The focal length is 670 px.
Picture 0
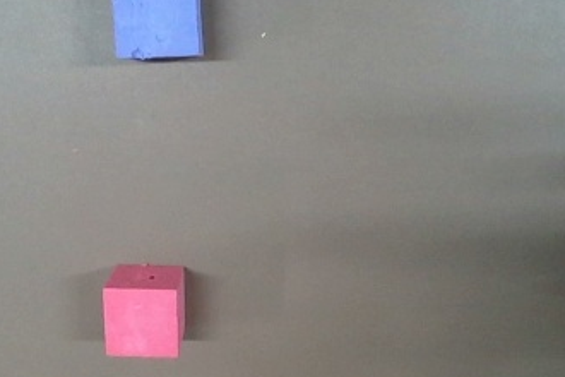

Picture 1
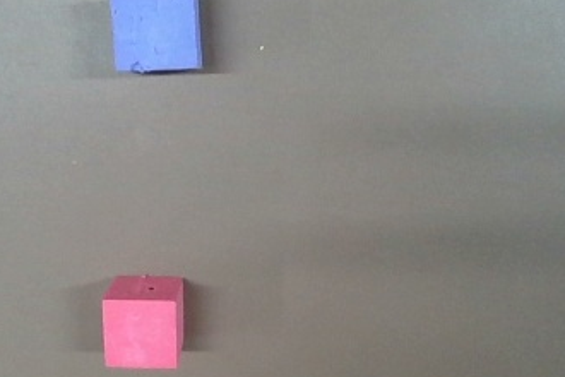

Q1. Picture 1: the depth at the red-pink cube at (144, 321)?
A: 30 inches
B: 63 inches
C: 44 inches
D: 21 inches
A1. D: 21 inches

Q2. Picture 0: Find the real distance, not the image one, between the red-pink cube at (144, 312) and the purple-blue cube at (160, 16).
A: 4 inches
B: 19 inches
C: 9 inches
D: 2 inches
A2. C: 9 inches

